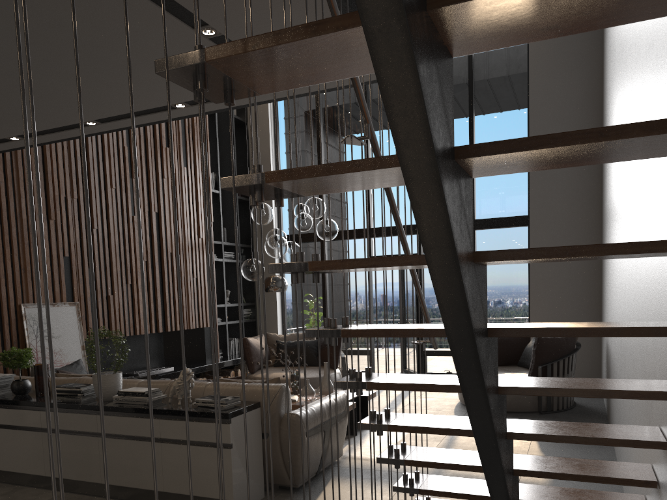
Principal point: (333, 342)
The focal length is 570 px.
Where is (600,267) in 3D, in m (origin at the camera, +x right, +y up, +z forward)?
(3.79, 1.06, 8.07)

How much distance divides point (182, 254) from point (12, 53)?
549 cm

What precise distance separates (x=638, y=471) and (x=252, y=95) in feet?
6.91

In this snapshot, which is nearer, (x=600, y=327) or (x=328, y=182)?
(x=328, y=182)

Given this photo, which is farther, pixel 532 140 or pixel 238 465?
pixel 238 465

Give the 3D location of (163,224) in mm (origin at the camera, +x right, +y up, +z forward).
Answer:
(-2310, 1608, 7731)

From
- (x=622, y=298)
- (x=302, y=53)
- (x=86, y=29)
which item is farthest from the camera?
(x=622, y=298)

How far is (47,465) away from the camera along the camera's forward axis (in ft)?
14.5

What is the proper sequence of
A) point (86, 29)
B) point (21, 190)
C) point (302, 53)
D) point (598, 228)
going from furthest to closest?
point (598, 228), point (21, 190), point (86, 29), point (302, 53)

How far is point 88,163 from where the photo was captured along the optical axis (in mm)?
6583

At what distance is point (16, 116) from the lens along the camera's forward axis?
3645 millimetres

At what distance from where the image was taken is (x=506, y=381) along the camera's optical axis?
210cm

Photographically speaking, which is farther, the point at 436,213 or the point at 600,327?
the point at 600,327

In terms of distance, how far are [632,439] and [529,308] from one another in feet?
22.7

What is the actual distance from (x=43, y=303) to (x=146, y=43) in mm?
4095

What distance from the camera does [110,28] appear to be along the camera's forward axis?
2.51m

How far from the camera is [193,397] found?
169 inches

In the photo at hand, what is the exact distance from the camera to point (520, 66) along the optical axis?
848cm

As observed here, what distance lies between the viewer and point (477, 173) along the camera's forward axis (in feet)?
4.75

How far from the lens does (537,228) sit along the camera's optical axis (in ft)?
27.4

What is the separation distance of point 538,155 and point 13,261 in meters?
5.78

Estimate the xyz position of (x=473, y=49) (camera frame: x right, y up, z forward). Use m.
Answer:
(0.30, 0.63, 1.22)

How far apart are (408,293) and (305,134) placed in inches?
130
